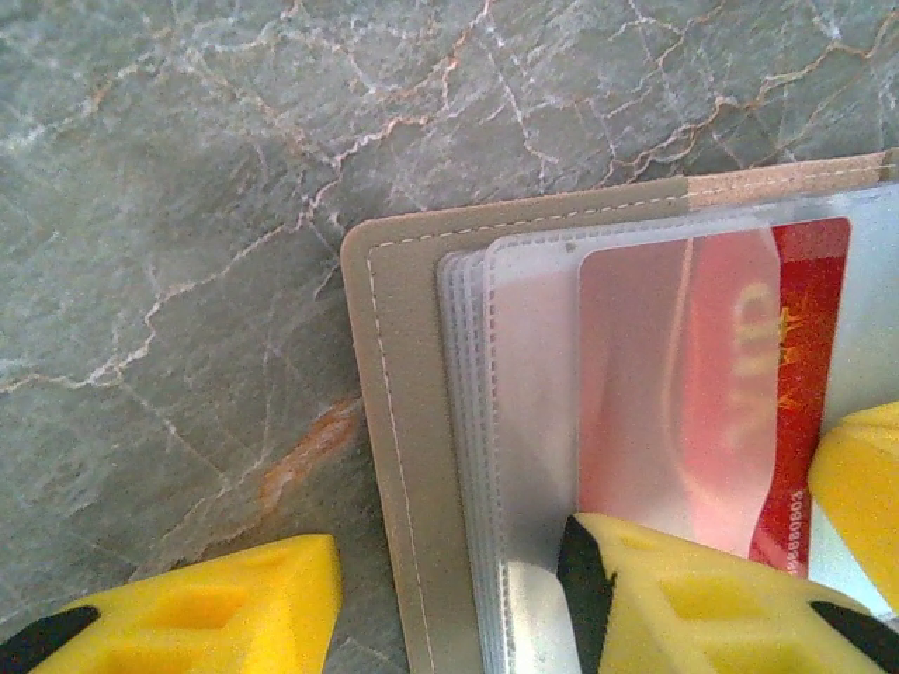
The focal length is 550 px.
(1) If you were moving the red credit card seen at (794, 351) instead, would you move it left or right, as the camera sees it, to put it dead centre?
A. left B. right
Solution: A. left
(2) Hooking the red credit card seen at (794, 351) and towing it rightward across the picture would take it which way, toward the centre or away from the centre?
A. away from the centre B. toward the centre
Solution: A. away from the centre
